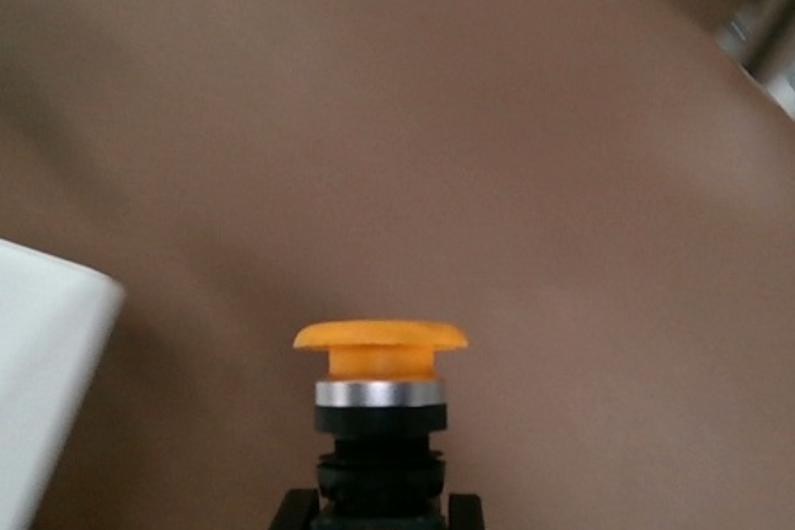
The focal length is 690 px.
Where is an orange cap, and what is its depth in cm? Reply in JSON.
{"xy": [366, 348], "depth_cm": 13.7}
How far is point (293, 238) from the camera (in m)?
0.487
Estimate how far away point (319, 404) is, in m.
0.140
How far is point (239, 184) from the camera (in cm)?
49.4
